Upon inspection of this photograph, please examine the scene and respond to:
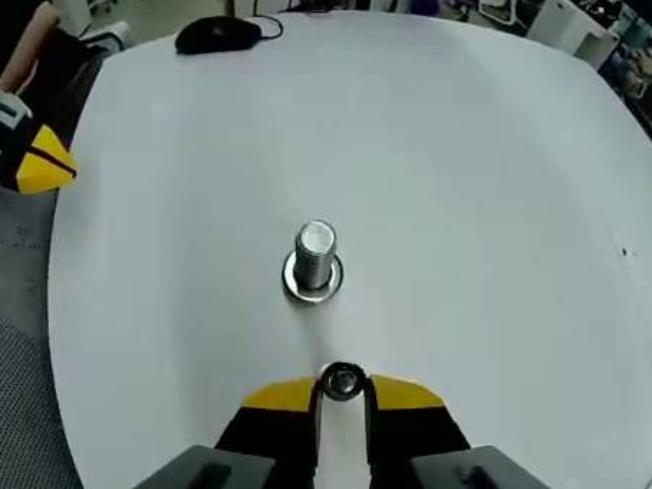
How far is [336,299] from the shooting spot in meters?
0.191

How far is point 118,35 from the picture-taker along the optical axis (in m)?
0.605

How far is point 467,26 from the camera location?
1.370 ft

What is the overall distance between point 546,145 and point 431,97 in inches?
6.29

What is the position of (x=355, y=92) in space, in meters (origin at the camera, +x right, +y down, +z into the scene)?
(0.030, -0.154, 0.280)

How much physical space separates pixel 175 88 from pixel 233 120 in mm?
99

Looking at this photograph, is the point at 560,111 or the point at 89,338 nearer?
the point at 89,338

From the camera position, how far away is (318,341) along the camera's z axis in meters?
0.180

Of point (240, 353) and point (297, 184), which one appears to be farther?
point (297, 184)

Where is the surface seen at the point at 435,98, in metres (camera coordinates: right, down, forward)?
(0.120, -0.161, 0.291)

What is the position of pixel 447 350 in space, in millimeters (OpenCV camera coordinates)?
(81, 70, 182)

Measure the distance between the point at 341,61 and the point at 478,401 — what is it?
0.358 m

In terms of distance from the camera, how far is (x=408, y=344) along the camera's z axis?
0.600 ft

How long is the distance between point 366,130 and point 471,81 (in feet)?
0.652

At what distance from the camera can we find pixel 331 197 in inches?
8.78

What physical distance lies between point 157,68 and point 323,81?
0.704ft

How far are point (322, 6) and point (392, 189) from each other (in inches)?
13.85

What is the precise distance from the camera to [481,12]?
51.34 inches

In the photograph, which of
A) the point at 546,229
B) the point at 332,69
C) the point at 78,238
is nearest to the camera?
the point at 78,238

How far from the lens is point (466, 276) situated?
205 millimetres

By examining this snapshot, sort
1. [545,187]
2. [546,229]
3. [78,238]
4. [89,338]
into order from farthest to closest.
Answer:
[545,187]
[546,229]
[78,238]
[89,338]

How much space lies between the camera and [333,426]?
158mm
